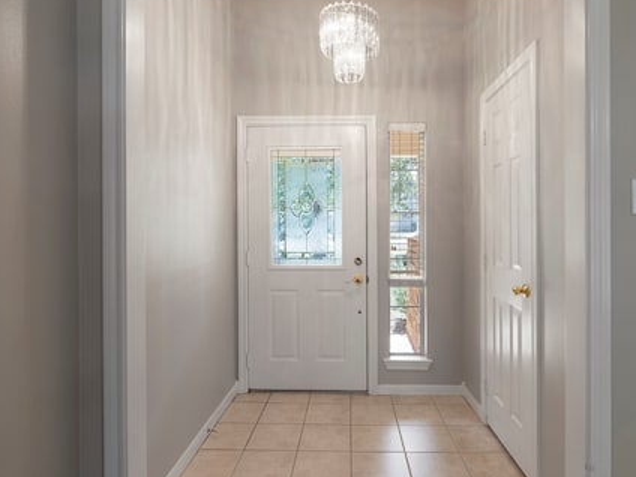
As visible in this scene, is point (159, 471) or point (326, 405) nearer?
point (159, 471)

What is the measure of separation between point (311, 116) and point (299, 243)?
947mm

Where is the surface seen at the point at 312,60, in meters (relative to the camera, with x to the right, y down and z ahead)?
(-0.03, -1.31, 3.79)

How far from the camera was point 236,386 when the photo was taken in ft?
12.6

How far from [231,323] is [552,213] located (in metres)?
2.46

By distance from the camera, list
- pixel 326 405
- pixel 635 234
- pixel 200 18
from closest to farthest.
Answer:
pixel 635 234
pixel 200 18
pixel 326 405

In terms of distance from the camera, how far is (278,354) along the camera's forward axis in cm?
390

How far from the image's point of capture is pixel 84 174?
1621mm

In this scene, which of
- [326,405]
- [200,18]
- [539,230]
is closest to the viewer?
[539,230]

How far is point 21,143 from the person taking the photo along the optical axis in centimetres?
136

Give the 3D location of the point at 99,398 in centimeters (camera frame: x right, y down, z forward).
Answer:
(-68, 50, 164)

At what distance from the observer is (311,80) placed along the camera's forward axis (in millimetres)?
3790

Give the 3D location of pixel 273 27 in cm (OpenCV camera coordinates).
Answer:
(-32, -156, 382)

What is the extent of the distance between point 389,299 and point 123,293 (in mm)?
2514

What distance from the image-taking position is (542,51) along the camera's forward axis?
7.33 ft

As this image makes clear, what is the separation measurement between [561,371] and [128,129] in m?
1.82

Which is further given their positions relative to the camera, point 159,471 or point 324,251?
point 324,251

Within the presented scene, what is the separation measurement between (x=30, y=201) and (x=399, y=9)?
10.3 feet

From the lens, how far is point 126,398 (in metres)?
1.63

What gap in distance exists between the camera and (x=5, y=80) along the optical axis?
130cm

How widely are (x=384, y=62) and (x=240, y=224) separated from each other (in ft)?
5.25

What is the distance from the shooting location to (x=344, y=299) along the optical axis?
12.6 ft

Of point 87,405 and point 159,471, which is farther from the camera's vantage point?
point 159,471
